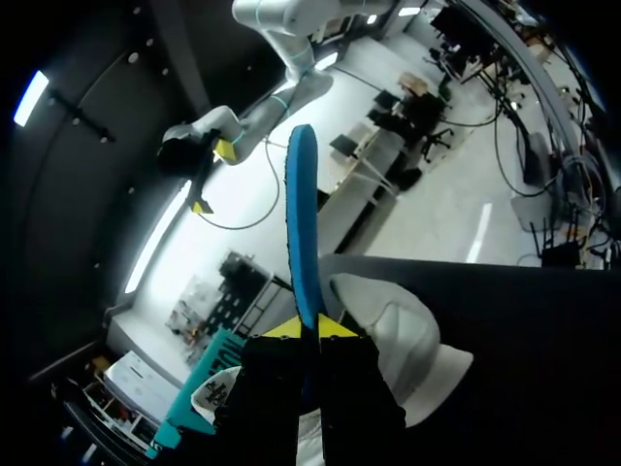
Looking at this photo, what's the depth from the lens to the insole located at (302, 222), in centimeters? About 9.1 centimeters from the camera.
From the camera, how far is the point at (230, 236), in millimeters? 2890 millimeters or so.
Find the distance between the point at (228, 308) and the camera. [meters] About 2.500 meters.
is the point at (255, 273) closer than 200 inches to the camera yes
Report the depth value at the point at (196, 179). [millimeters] Maybe 302 millimeters.
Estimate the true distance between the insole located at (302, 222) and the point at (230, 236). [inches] It's about 119.8 inches.
